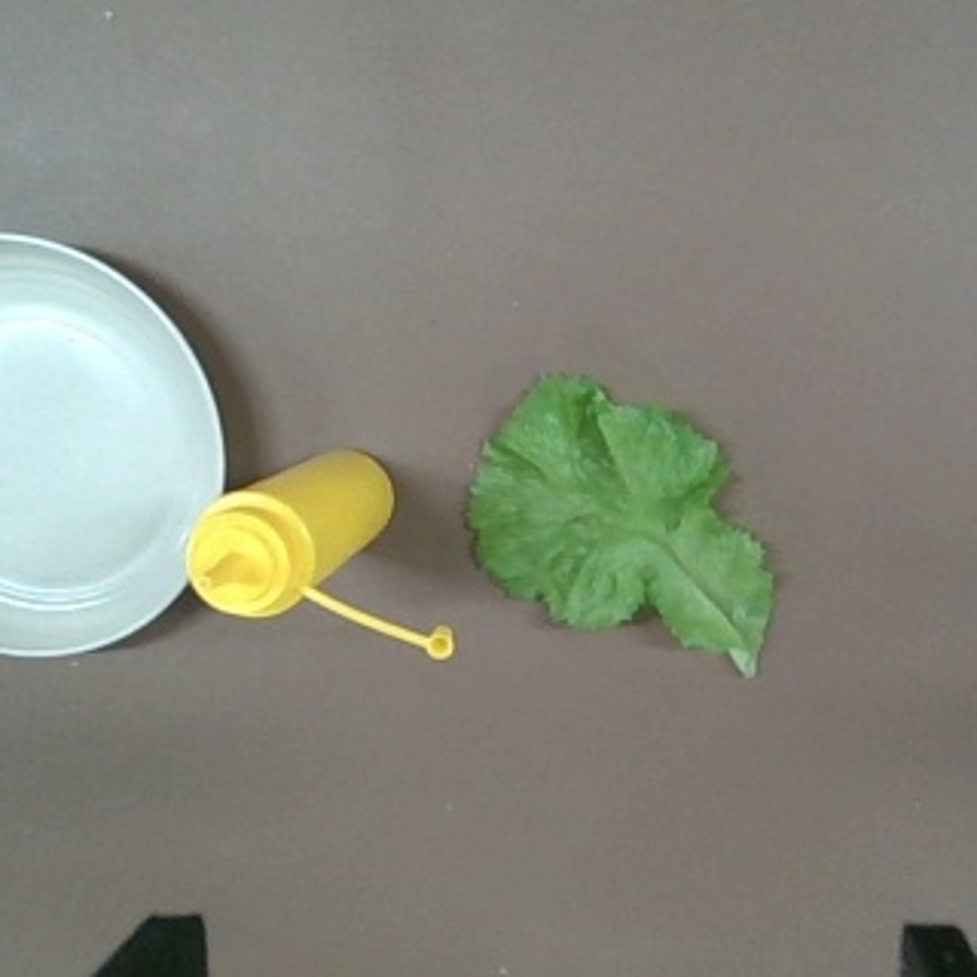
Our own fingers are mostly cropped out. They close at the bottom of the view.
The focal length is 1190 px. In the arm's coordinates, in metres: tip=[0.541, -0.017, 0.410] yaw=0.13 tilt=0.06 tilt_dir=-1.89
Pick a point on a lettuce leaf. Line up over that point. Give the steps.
Lettuce leaf: at (590, 514)
Going straight down, the gripper lands at: (633, 505)
Offset right in the image ≈ -0.020 m
Offset up in the image ≈ -0.004 m
Image right, in the arm's axes = (cos(yaw), sin(yaw)) = (cos(0.13), sin(0.13)) = (0.992, 0.130)
Image up, in the arm's axes = (-sin(yaw), cos(yaw)) = (-0.130, 0.992)
Move = offset right × image right + offset up × image up = -0.020 × (0.992, 0.130) + (-0.004) × (-0.130, 0.992) = (-0.019, -0.007) m
New position = tip + move = (0.541, -0.017) + (-0.019, -0.007) = (0.522, -0.024) m
Length of the move = √((-0.019)² + (-0.007)²) = 0.02025 m
Lined up before moving (within 0.02 m)? 0.02025 ≥ 0.02, so no
